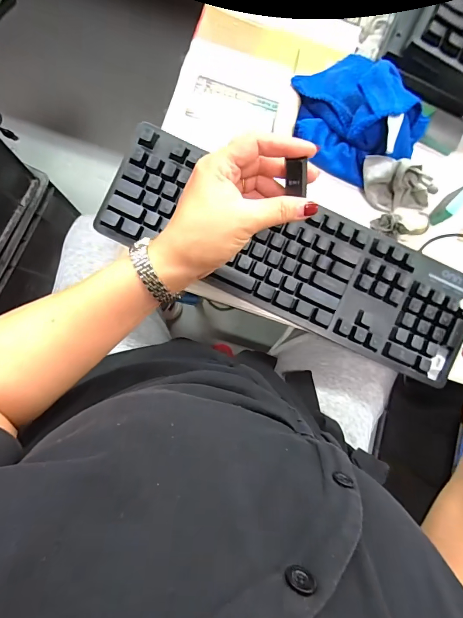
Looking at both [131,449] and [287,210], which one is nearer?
[131,449]

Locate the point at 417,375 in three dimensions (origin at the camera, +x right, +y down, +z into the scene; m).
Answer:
(0.223, 0.080, 0.421)

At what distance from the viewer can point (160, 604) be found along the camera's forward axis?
0.119 m

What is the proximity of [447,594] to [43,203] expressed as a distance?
2.874 feet

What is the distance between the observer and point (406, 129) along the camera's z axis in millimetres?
397

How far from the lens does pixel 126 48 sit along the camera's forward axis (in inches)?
53.21

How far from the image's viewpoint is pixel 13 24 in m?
1.187

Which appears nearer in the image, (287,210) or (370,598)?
(370,598)

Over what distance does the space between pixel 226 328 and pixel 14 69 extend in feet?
3.940

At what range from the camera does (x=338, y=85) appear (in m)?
0.420

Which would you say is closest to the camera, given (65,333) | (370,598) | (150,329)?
(370,598)

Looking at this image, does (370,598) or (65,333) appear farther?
(65,333)

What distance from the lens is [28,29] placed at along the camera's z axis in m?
1.219

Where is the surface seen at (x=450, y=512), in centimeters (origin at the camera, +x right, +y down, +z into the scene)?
(20.2, 18.8, 32.3)

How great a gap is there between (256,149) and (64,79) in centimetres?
148.7

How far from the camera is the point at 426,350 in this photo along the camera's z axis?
15.74 inches

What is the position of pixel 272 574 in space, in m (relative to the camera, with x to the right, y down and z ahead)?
(0.017, 0.107, 0.142)

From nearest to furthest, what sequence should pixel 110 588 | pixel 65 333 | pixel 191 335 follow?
pixel 110 588 → pixel 65 333 → pixel 191 335

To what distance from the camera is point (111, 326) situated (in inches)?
10.96

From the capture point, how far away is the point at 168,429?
0.185 m

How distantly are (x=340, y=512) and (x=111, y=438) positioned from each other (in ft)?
0.392

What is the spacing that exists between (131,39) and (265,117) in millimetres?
1276

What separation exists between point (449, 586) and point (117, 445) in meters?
0.205
